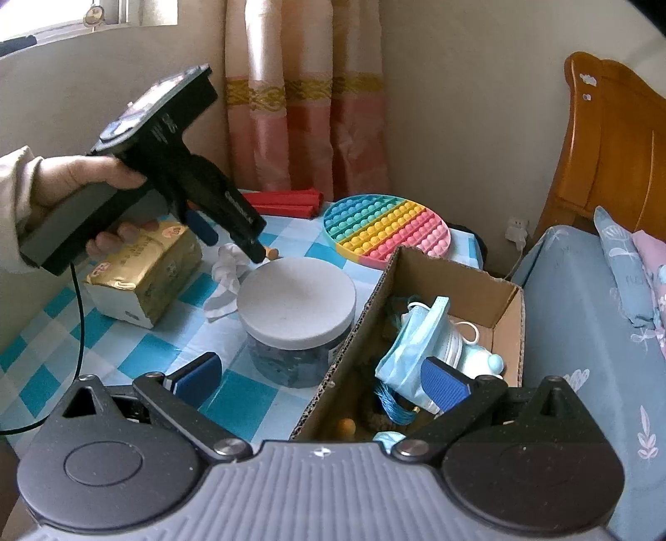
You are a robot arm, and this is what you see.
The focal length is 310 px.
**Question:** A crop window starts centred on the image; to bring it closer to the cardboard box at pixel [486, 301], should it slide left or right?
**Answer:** Right

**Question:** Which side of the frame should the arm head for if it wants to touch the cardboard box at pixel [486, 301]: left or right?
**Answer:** Right

